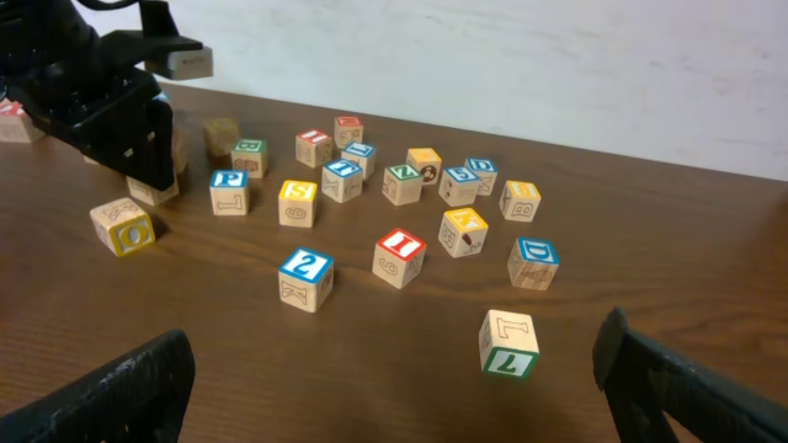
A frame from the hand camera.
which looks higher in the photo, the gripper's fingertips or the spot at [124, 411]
the gripper's fingertips
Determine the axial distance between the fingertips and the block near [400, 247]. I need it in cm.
20.3
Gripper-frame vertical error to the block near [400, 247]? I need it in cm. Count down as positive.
7.8
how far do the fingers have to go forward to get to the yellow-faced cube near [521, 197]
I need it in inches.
11.9
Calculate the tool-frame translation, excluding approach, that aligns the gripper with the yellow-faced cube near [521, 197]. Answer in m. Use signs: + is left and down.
[-0.130, 0.075]
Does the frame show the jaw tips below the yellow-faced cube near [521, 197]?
yes
